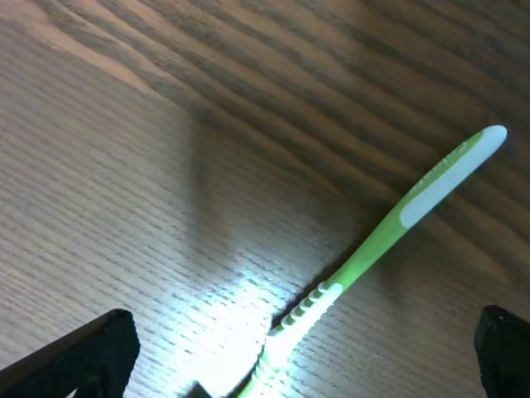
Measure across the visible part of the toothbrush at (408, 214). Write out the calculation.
True span ~ 13.3 cm
Endpoints: (252, 376), (495, 125)
Apparent span = sqrt((495 - 252)**2 + (376 - 125)**2) = 349 px
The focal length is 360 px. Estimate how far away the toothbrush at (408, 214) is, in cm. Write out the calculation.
Distance from the camera = focal length * true span / apparent span = 360 * 13.3 / 349 = 13.7 cm
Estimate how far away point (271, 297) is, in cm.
14.3
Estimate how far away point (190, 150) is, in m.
0.14
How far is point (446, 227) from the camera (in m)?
0.14
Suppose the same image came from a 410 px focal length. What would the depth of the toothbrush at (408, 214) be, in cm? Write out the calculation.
Distance from the camera = focal length * true span / apparent span = 410 * 13.3 / 349 = 15.6 cm
